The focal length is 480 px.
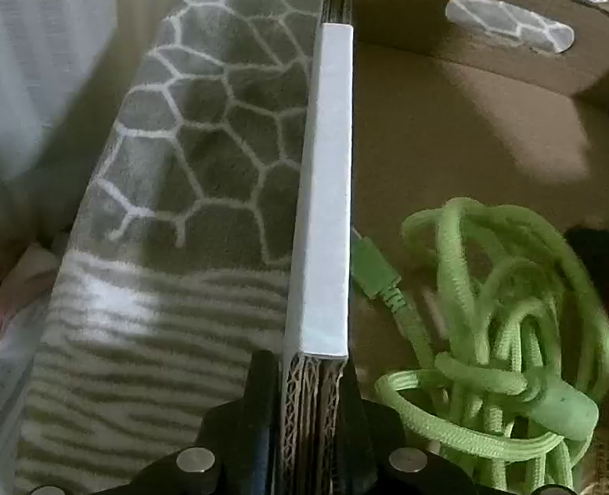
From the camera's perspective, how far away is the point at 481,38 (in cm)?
25.3

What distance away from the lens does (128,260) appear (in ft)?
0.51

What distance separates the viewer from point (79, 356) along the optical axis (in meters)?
0.14

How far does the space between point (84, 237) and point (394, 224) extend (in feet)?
0.42

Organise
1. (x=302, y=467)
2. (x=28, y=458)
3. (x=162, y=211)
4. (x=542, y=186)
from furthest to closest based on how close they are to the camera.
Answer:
(x=542, y=186)
(x=162, y=211)
(x=28, y=458)
(x=302, y=467)

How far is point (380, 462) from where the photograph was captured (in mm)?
78

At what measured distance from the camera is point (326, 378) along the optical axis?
0.10 m

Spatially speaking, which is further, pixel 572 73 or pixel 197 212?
pixel 572 73

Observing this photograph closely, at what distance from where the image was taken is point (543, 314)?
14.5 centimetres

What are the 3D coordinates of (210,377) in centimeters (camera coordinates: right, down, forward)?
(-2.9, 4.0, 14.4)

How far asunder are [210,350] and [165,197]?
2.33 inches

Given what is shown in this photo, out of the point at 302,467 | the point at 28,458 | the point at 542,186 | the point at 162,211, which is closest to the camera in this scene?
the point at 302,467

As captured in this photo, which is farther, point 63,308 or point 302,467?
point 63,308

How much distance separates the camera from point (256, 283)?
0.531 ft

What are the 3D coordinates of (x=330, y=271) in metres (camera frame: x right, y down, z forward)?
(0.006, 0.005, 0.105)

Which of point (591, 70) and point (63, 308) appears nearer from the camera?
point (63, 308)

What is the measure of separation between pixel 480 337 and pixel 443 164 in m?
0.12

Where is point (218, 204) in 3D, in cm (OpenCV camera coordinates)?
(-3.1, -1.6, 17.4)

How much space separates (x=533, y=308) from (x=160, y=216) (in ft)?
0.43

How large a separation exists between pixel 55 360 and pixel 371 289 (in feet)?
0.38

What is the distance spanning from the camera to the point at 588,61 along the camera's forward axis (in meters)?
0.25

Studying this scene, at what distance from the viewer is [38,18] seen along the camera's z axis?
0.935ft

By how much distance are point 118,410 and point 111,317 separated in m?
0.03
